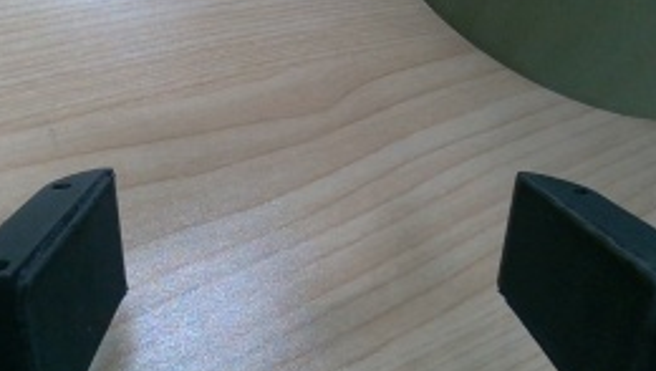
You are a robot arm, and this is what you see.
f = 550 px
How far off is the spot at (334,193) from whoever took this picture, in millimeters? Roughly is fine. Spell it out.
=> One hundred forty-seven millimetres.
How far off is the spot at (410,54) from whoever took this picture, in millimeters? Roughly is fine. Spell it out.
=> One hundred eighty-seven millimetres.
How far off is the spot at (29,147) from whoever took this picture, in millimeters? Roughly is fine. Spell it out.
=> One hundred thirty millimetres.
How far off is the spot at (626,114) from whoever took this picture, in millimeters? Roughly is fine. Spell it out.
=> One hundred ninety-seven millimetres.
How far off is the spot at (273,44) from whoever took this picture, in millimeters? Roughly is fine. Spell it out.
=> One hundred seventy-three millimetres.
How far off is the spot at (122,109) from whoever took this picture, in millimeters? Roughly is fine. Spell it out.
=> One hundred forty-four millimetres.
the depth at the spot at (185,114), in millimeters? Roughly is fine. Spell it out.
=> One hundred forty-nine millimetres.
